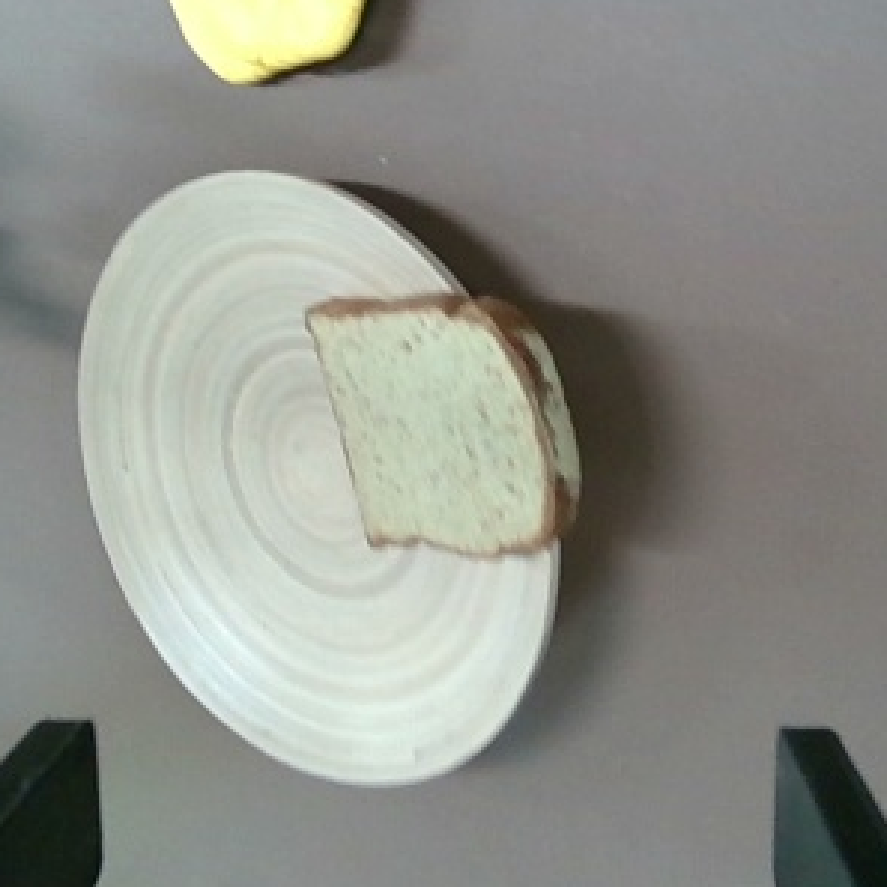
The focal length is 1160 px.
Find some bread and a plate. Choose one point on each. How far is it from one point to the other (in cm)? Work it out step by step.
Bread: pixel (446, 386), depth ≈ 45.5 cm
Plate: pixel (359, 661), depth ≈ 56.5 cm
Difference in the image plane ≈ 14.8 cm
Depth difference = 56.5 − 45.5 = 11.0 cm
Straight-line distance = √(difference in the image plane² + depth difference²) = √(14.8² + 11.0²) = 18.4 cm
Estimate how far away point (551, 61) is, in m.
0.470
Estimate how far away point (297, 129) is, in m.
0.548
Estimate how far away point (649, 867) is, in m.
0.522
